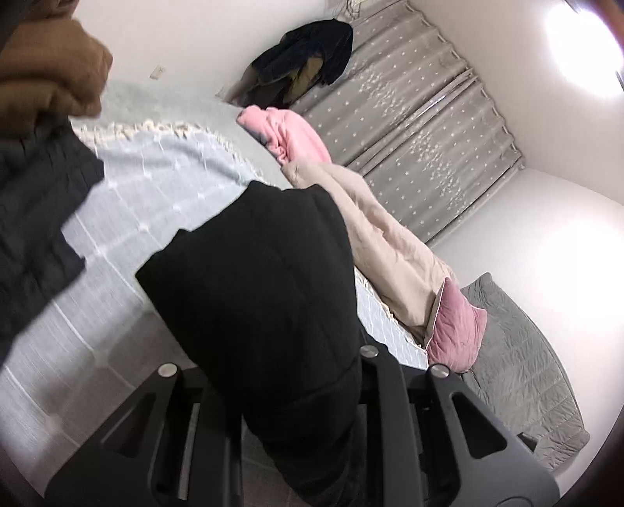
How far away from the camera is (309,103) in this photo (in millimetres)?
2054

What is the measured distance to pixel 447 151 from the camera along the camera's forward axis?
2.05 meters

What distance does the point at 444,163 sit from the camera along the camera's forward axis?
2.11m

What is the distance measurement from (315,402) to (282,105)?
2.38 meters

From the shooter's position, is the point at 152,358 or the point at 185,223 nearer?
the point at 152,358

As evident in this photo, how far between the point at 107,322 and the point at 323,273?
6.86 inches

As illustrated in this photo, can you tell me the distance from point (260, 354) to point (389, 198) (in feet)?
8.24

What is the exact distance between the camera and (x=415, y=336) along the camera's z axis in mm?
870

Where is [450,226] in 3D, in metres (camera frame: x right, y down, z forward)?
(1.653, -0.276, 2.377)

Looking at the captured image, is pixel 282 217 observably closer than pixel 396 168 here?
Yes

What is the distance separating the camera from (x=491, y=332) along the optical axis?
1221 millimetres

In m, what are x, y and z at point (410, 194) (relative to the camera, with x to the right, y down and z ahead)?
(1.090, -0.591, 2.292)

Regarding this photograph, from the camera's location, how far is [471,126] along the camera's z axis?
188.7 centimetres

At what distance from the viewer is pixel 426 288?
91.8cm

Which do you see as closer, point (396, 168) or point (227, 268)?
point (227, 268)

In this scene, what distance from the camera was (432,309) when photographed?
0.86 metres

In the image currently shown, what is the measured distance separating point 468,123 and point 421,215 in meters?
1.23
